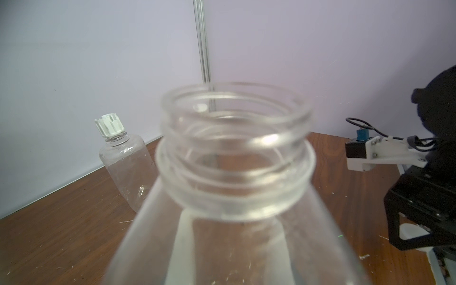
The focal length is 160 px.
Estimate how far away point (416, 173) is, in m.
0.187
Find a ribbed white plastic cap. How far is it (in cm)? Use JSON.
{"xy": [110, 126], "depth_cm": 24.8}
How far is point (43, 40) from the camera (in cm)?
34.3
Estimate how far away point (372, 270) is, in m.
0.219
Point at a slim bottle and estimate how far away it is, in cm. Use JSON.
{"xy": [125, 157], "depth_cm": 26.2}
